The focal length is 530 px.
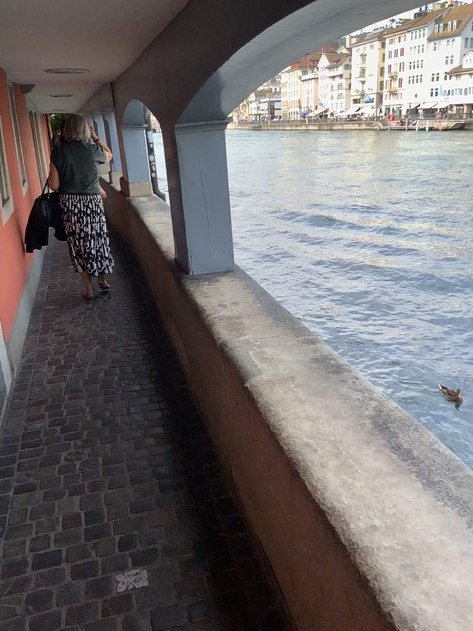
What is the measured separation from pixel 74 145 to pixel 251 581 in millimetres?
3894

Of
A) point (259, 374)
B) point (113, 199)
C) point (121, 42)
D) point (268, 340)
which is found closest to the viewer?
point (259, 374)

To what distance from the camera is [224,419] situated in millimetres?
2197

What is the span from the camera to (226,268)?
3.17 meters

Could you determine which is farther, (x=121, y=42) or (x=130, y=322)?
(x=130, y=322)

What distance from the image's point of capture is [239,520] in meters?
2.07

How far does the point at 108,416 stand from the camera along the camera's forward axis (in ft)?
9.43

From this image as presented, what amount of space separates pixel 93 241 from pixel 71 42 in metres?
2.07

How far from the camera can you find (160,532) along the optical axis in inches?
79.7

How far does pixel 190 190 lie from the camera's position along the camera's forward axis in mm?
3051

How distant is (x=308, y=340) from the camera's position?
2.19 m

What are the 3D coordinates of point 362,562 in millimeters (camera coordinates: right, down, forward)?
(263, 527, 1092)

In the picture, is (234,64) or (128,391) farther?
(128,391)

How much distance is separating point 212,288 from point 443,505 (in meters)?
1.85

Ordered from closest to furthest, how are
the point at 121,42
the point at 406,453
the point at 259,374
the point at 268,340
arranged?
the point at 406,453
the point at 259,374
the point at 268,340
the point at 121,42

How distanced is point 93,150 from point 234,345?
3155 millimetres

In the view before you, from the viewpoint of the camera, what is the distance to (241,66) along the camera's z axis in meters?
1.85

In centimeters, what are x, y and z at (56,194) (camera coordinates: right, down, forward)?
(-159, -101, 467)

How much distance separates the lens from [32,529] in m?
2.07

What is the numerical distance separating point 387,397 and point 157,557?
1.01m

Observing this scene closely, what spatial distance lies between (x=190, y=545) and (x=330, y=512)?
924mm

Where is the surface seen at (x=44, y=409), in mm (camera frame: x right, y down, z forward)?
(-1084, 570, 2979)

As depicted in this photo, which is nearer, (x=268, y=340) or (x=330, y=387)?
(x=330, y=387)
